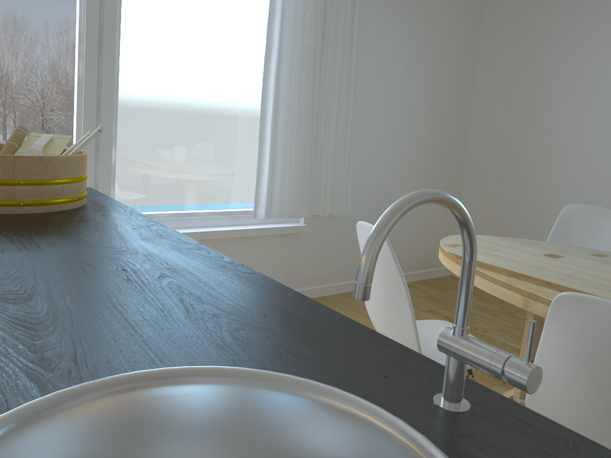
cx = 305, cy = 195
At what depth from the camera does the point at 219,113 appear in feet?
10.6

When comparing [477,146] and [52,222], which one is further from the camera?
[477,146]

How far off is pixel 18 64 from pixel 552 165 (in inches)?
140

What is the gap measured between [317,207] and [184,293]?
110 inches

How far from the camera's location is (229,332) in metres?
0.65

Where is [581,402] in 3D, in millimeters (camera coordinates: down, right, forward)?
(473, 630, 1206)

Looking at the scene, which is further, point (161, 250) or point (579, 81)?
point (579, 81)

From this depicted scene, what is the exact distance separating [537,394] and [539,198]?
9.91 ft

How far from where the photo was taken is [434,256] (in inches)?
179

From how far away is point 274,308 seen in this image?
0.75 metres

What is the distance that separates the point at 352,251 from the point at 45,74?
235 cm

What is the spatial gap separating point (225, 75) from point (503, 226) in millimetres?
2562

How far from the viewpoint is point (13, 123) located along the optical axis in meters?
2.57

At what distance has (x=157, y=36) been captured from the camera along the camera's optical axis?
2.92 metres

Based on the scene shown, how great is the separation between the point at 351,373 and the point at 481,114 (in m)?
4.23

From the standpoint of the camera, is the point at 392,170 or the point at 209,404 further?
the point at 392,170

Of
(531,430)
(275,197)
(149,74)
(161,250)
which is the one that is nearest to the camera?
(531,430)

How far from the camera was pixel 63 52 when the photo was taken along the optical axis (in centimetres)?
265

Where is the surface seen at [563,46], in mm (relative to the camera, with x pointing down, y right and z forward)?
(-1097, 1900, 3889)

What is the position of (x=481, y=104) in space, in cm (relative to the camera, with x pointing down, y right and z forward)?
(-77, 148, 445)

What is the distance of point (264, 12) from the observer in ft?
10.8

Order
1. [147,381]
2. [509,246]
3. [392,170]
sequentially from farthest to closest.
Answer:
[392,170]
[509,246]
[147,381]

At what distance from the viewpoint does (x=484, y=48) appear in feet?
14.5
